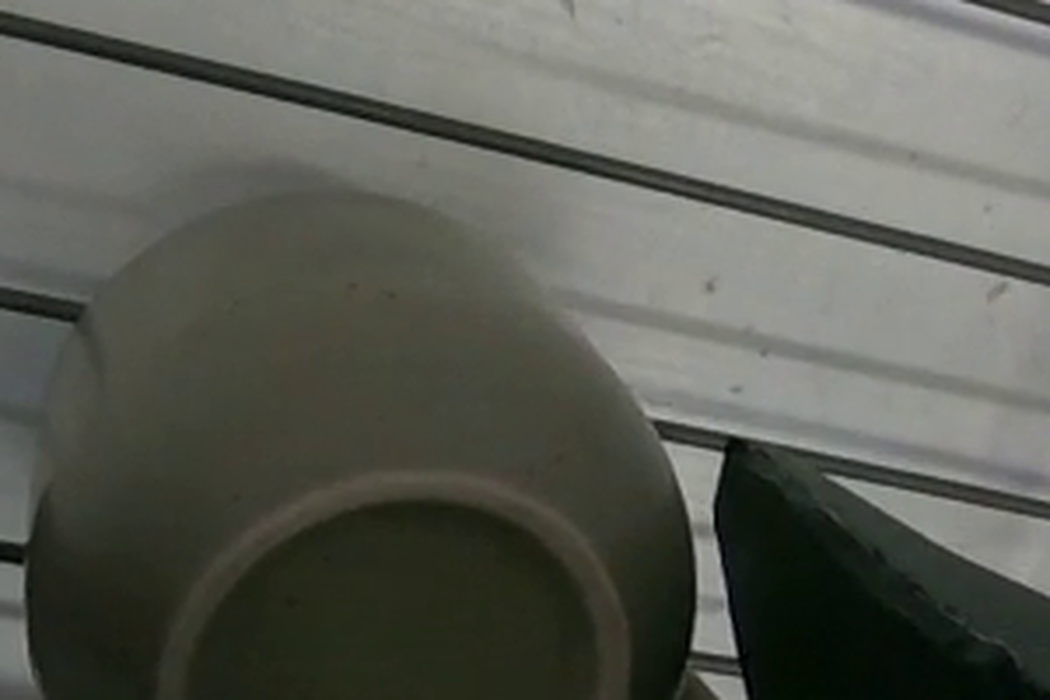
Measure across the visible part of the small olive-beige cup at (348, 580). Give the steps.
Physical span: about 5.9 cm
Opposite edges: (29, 660), (681, 497)
Span in the image = sqrt((681 - 29)^2 + (660 - 497)^2) = 672 px
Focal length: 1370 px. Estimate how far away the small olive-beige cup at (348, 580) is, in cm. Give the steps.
Depth = focal length * physical span / span in the image = 1370 * 5.9 / 672 = 12.0 cm
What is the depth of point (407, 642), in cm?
10.9
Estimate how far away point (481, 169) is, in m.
0.180
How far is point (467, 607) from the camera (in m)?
0.110
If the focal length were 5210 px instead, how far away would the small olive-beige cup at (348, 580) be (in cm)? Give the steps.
Depth = focal length * physical span / span in the image = 5210 * 5.9 / 672 = 45.7 cm
